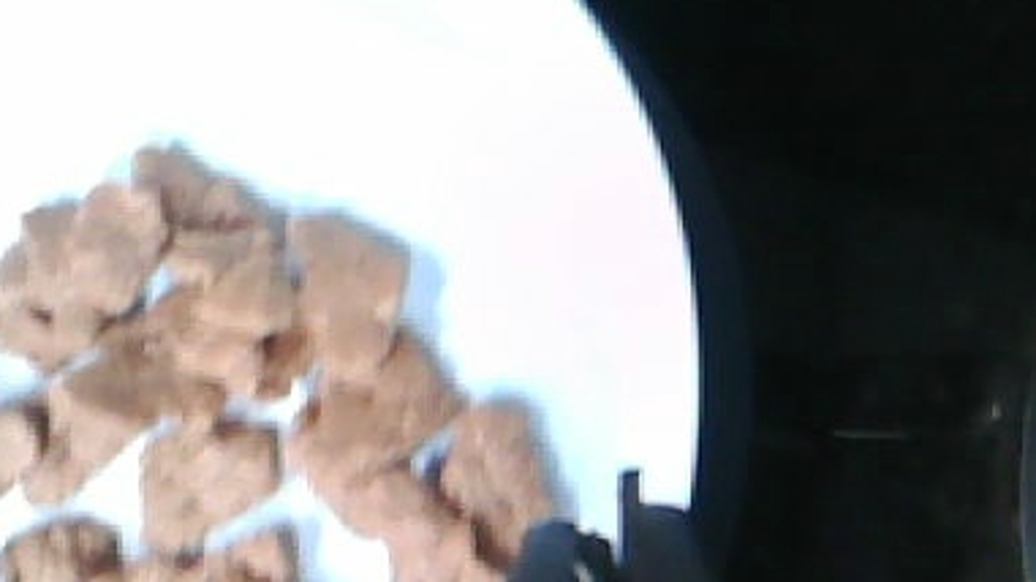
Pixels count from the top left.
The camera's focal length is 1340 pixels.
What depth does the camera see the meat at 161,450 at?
21.0 cm.
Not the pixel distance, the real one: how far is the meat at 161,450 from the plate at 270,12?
7.1 cm.
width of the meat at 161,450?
1.6 cm.
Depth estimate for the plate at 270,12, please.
21.5 cm.
